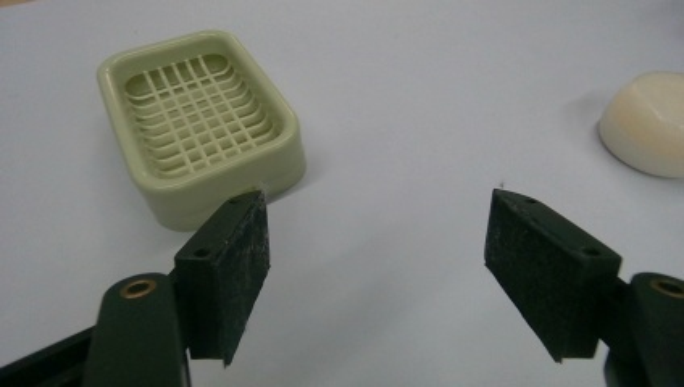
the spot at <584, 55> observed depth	28.6 centimetres.
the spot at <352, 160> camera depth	21.2 centimetres.
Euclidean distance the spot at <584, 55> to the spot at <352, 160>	22.8 centimetres.
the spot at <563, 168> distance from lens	21.3 centimetres.
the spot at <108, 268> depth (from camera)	16.7 centimetres.
